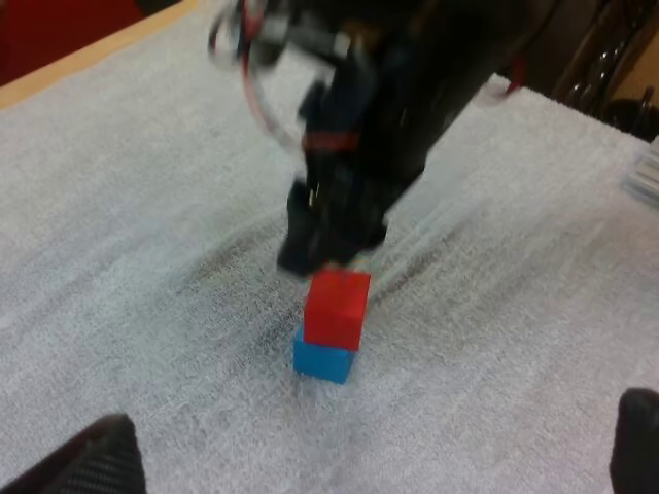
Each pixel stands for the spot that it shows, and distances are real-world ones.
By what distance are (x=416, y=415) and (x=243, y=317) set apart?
14.3 centimetres

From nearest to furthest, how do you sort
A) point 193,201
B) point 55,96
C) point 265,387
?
point 265,387
point 193,201
point 55,96

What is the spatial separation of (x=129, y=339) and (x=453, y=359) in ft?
0.75

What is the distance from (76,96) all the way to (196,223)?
0.691 ft

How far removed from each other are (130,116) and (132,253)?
0.554ft

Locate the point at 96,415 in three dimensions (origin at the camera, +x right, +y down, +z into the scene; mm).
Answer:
(-160, 102, 411)

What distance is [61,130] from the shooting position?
1.905 ft

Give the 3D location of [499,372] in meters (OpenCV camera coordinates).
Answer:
(0.109, 0.079, 0.438)

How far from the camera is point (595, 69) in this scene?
120.5cm

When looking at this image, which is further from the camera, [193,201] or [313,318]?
[193,201]

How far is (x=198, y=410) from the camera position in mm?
414

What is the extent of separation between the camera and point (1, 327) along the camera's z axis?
1.477 feet

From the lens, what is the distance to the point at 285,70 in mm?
647

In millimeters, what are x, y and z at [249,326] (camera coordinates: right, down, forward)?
(-68, 50, 455)

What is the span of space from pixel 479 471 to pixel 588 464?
70 millimetres

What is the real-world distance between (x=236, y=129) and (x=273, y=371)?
25.8cm

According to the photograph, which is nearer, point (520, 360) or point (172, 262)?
point (520, 360)

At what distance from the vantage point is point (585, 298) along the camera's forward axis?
0.48 meters

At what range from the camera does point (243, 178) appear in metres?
0.55

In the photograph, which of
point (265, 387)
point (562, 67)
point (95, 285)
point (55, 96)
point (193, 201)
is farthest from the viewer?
point (562, 67)

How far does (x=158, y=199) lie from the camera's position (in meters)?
0.53

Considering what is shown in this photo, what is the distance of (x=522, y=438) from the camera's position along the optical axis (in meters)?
0.41

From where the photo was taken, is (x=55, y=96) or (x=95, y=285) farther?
(x=55, y=96)
